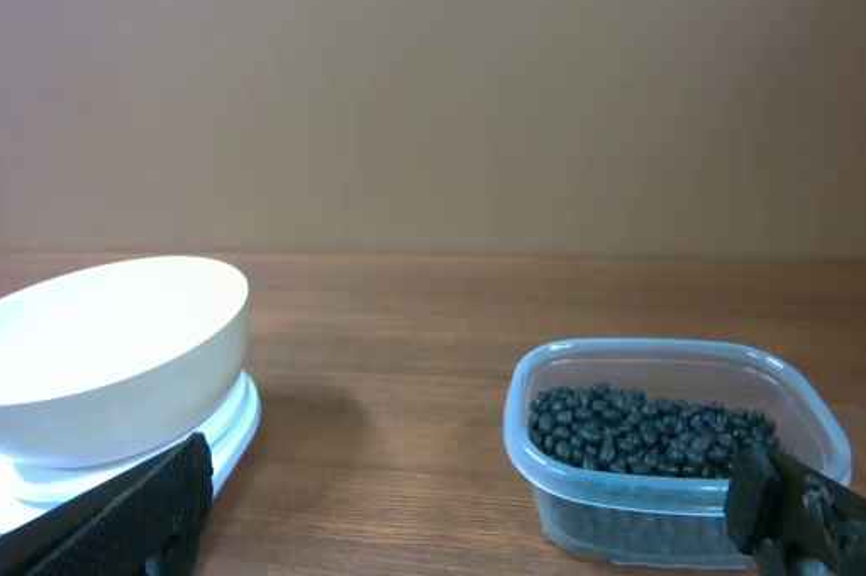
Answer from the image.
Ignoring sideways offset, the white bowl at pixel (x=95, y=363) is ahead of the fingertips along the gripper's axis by 239 millimetres.
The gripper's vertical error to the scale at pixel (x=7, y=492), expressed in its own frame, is 174 millimetres down.
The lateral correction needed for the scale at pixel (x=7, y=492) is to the left.
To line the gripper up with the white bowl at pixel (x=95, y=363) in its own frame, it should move 264 millimetres to the left and 142 millimetres down.
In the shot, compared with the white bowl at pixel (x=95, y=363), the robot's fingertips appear lower.
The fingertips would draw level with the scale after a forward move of 157 millimetres.
